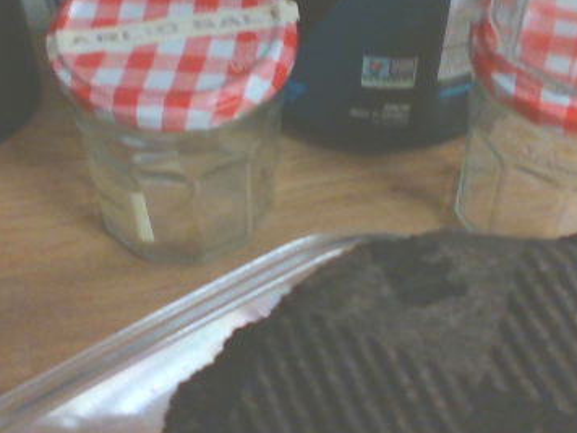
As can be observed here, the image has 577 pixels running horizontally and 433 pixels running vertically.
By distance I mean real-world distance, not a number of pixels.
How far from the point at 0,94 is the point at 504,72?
0.211 meters

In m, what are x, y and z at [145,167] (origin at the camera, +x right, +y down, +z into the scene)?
(-0.049, -0.017, 0.333)

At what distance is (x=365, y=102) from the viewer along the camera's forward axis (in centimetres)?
39.5

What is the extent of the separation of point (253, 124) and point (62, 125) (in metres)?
0.131

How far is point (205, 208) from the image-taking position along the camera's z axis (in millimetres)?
357

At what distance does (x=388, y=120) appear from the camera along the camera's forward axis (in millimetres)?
404

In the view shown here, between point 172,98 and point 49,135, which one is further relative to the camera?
point 49,135

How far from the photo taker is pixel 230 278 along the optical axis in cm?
29.4

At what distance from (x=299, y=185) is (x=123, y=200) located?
0.085 m

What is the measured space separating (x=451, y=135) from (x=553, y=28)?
0.134 metres

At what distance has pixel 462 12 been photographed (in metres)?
0.363

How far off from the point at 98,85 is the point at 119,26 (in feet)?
0.100

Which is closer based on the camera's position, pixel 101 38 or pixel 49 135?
pixel 101 38

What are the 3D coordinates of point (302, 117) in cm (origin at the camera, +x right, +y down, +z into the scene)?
(0.6, -4.2, 41.4)

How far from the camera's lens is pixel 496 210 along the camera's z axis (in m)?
0.362

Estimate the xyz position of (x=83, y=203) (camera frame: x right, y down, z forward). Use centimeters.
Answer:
(-8.4, -0.5, 40.0)

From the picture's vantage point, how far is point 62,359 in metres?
0.356

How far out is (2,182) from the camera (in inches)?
15.97

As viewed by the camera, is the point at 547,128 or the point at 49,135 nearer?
the point at 547,128

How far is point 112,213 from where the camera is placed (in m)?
0.369

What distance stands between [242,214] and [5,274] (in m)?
0.094
